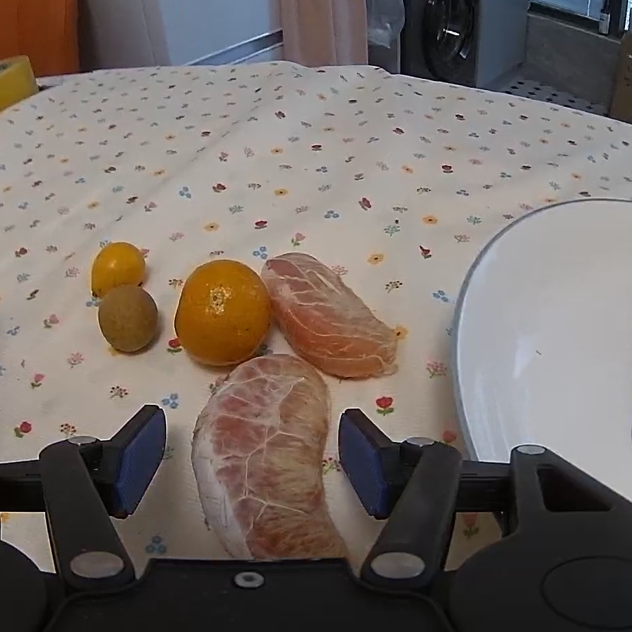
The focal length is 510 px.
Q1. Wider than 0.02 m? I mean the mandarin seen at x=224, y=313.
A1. Yes

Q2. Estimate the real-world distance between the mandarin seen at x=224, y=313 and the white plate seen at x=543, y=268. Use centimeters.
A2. 12.9 cm

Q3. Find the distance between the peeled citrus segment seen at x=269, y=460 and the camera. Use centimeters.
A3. 12.4 cm

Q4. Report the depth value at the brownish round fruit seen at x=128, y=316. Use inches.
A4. 7.9 in

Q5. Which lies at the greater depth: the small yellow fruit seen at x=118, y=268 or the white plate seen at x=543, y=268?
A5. The small yellow fruit

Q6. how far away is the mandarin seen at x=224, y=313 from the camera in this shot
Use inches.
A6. 7.1 in

